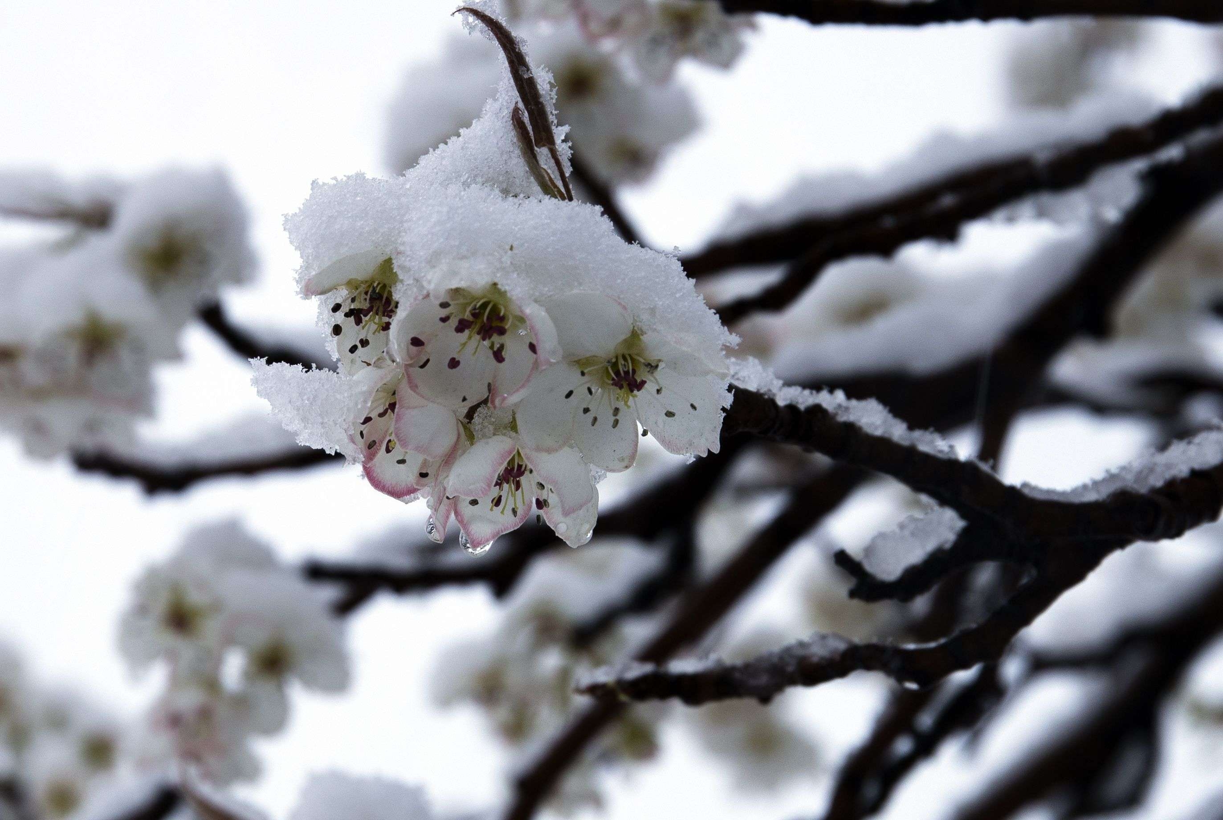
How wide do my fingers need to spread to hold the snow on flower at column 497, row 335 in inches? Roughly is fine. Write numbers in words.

three inches

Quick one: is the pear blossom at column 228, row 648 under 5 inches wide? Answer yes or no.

yes

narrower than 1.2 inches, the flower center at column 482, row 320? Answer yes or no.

yes

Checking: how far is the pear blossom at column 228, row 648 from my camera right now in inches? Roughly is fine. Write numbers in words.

nineteen inches

